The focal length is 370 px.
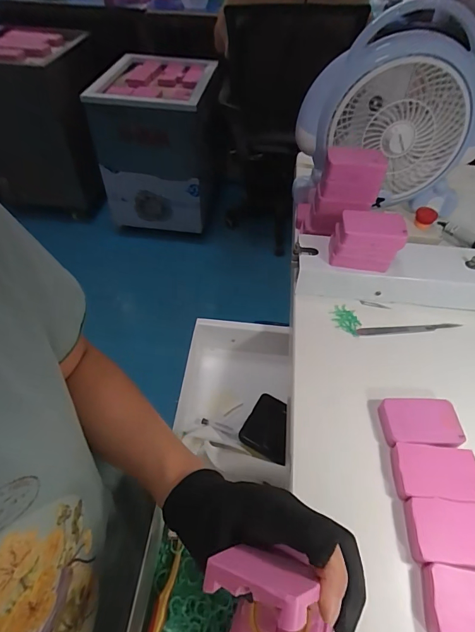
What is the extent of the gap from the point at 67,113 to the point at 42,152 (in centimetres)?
23.5

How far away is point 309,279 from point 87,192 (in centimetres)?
142.7

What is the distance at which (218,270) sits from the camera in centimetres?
178.6

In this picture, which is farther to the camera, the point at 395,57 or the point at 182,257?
the point at 182,257

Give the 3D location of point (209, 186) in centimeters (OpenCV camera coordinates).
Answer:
(-12.2, -56.5, 159.5)

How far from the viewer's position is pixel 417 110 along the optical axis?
482 mm

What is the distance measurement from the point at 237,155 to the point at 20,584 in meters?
1.480

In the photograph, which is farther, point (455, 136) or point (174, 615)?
point (455, 136)

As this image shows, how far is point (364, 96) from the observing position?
1.878 feet

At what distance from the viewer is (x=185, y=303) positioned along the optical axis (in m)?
1.900

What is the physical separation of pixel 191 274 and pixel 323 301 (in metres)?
1.413

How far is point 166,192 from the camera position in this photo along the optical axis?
1.539 metres

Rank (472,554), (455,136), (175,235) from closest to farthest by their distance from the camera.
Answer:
(472,554) → (455,136) → (175,235)

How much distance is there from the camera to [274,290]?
1.787 metres

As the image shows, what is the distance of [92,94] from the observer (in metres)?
1.279

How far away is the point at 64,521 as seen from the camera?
236 millimetres

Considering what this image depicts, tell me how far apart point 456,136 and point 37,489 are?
0.639 meters

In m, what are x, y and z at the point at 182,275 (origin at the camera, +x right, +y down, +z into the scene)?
(-0.273, -0.204, 1.832)

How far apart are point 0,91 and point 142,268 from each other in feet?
2.821

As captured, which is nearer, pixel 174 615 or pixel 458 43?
pixel 174 615

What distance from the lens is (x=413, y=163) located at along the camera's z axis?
0.542 m

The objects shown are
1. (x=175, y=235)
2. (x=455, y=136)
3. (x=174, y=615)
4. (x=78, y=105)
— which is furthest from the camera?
(x=175, y=235)

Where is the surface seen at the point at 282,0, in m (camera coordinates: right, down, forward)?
(0.124, -0.866, 1.004)
